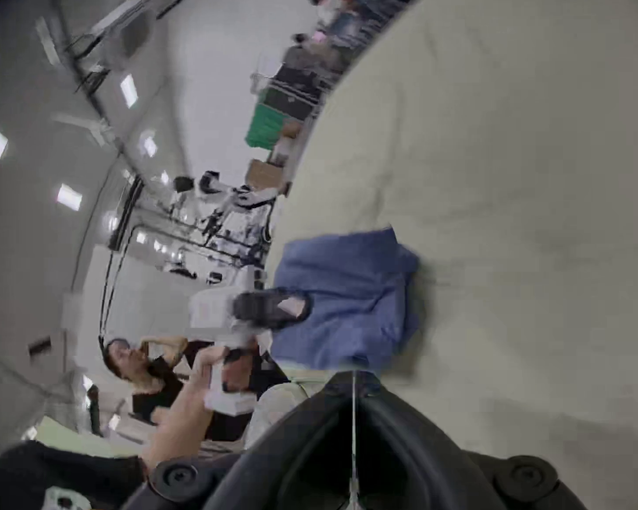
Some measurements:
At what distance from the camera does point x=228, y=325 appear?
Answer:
It's roughly 33.0 centimetres from the lens.
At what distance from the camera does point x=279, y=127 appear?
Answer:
It's roughly 816.8 centimetres from the lens.
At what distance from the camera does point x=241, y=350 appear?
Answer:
It's roughly 35.2 centimetres from the lens.
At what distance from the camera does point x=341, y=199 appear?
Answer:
It's roughly 62.0 centimetres from the lens.
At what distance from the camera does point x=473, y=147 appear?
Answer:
It's roughly 26.5 centimetres from the lens.
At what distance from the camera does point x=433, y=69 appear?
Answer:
It's roughly 40.2 centimetres from the lens.
